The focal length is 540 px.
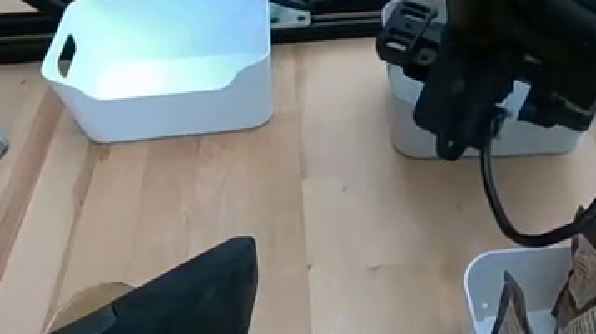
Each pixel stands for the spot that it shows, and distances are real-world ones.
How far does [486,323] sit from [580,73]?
17.0cm

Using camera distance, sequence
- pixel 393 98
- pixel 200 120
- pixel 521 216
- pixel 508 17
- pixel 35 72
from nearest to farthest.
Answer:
pixel 508 17
pixel 521 216
pixel 393 98
pixel 200 120
pixel 35 72

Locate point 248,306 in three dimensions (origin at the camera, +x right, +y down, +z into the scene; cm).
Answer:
(-0.9, 2.7, 10.4)

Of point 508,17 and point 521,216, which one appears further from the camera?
point 521,216

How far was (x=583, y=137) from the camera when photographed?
19.22 inches

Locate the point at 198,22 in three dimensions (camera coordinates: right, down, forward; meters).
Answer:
(-0.101, -0.152, 0.585)

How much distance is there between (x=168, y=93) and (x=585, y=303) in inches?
14.67

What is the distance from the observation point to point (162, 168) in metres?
0.515

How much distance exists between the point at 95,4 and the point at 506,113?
418 mm

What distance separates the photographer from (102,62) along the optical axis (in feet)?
1.939

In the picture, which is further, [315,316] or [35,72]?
[35,72]

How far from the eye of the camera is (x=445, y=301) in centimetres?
39.1

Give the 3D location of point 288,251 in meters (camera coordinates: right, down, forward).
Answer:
(-0.006, 0.068, 0.437)

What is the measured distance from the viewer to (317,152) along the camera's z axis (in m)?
0.511

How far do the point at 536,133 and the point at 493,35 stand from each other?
0.164 m

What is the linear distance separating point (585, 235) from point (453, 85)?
0.437 feet

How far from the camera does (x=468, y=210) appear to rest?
44.5cm

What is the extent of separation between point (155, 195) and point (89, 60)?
0.176 metres

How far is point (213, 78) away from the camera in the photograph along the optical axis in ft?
1.945

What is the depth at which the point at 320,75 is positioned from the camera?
58.9 centimetres

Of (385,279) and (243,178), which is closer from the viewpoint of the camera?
(385,279)

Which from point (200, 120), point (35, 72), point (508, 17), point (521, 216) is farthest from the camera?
point (35, 72)

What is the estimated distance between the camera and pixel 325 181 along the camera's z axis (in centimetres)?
48.4
